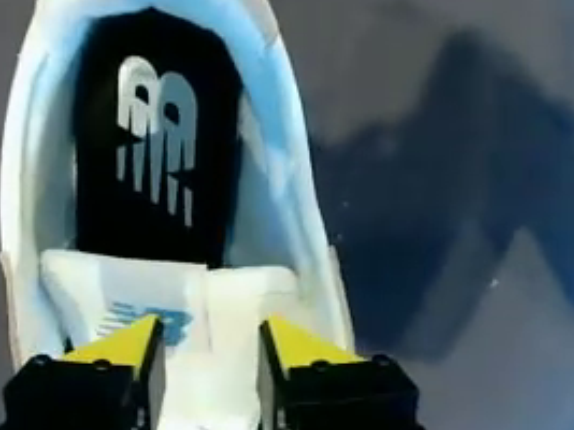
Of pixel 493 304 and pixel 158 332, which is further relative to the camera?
pixel 493 304

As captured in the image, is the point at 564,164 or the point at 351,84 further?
the point at 564,164

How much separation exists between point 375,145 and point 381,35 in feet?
0.18

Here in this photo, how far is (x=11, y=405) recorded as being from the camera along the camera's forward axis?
7.0cm

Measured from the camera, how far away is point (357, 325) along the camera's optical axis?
23.8cm

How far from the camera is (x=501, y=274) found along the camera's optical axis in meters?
0.26

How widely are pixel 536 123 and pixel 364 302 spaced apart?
0.492 feet

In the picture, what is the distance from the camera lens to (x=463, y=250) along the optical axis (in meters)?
0.25

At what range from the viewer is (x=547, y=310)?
11.06 inches

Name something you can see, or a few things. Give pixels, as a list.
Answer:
- tongue (177, 306)

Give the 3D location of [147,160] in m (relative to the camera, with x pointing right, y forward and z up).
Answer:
(-0.049, 0.152, 0.019)

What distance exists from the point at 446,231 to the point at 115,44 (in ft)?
0.63

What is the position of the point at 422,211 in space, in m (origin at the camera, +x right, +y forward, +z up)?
(0.072, 0.234, 0.000)

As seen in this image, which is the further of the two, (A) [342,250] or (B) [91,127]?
(A) [342,250]

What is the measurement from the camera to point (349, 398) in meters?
0.09

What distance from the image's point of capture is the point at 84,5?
7.9 cm

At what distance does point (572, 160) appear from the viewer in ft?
0.86

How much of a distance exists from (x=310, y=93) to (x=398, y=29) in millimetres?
59
